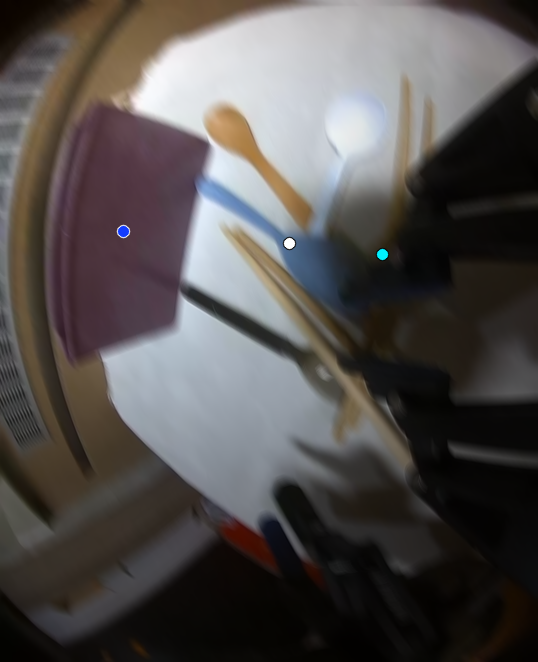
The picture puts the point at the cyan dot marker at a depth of 12.2 centimetres.
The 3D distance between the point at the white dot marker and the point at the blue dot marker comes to 11.1 centimetres.
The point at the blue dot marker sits 13.7 centimetres from the camera.
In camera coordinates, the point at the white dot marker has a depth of 13.8 centimetres.
